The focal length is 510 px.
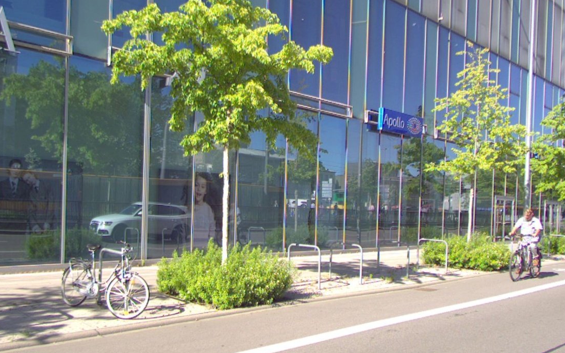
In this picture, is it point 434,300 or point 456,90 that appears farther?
point 456,90

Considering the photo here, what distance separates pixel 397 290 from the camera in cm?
1083

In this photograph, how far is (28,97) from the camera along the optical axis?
39.6ft

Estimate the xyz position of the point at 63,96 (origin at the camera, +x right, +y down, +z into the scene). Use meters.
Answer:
(-5.81, -2.07, 13.21)

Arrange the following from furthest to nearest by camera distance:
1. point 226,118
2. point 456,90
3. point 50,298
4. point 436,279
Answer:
point 456,90 > point 436,279 > point 226,118 > point 50,298

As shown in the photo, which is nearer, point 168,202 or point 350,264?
point 350,264

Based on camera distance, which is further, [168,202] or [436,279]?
[168,202]

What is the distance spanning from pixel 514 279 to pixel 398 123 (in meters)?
7.86

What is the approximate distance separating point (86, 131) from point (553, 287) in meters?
11.7

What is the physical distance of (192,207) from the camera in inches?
513

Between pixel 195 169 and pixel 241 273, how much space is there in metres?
6.75

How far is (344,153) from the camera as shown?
1795cm

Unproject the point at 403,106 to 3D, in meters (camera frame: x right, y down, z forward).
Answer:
(4.61, -2.56, 20.66)

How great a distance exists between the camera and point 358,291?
1026 cm

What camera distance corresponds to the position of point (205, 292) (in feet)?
27.1

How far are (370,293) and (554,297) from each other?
135 inches

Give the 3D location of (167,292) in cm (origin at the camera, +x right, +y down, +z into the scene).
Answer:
(-203, 198, 880)

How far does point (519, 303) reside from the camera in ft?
31.3

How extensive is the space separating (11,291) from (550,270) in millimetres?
14444

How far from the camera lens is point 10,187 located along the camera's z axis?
9.88m

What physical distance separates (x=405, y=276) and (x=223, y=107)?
6.35 metres

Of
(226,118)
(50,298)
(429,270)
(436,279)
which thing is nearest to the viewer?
(50,298)

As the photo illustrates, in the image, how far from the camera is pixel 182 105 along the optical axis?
1026 cm
